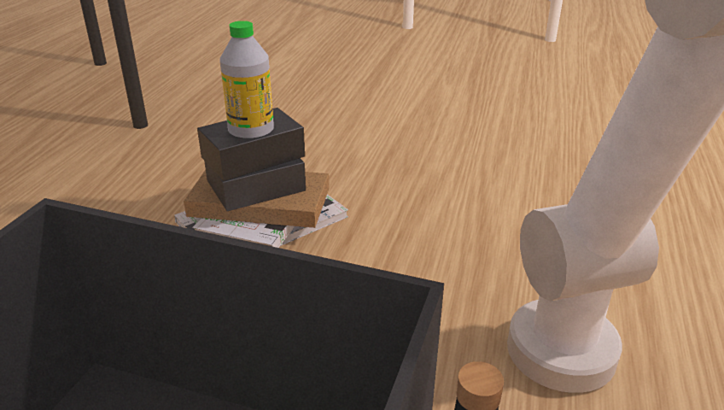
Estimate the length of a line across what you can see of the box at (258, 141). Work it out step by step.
Real span: about 14.8 cm
Edge pixels: (202, 156), (303, 130)
Span in the image = sqrt((303 - 202)^2 + (156 - 130)^2) = 104 px
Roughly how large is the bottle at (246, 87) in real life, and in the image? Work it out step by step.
Real span: about 15.3 cm
Edge pixels: (239, 20), (252, 137)
Span in the image = sqrt((252 - 239)^2 + (137 - 20)^2) = 118 px
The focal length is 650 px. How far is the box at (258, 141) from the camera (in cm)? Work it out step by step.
Distance from the camera = focal length * real span / span in the image = 650 * 14.8 / 104 = 92.5 cm
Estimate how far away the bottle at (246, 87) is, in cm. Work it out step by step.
Distance from the camera = focal length * real span / span in the image = 650 * 15.3 / 118 = 84.3 cm
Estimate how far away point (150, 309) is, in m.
0.66
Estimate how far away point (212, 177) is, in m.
0.94
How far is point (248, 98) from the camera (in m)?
0.86
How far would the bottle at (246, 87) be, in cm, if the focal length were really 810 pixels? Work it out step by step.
Distance from the camera = focal length * real span / span in the image = 810 * 15.3 / 118 = 105.0 cm
